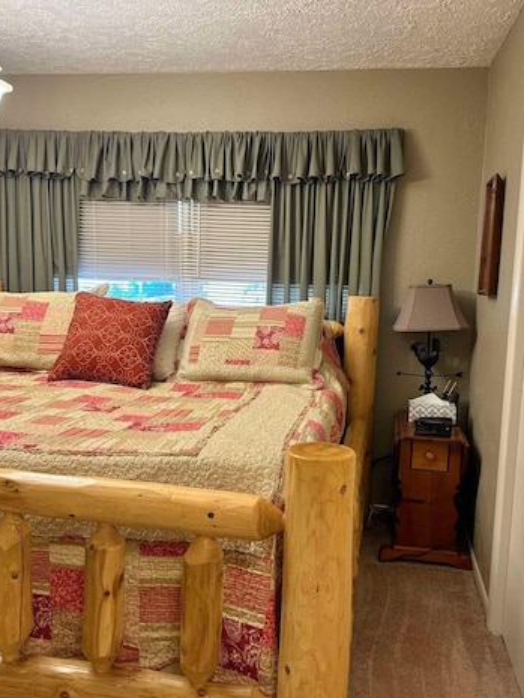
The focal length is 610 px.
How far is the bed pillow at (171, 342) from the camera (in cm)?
280.3
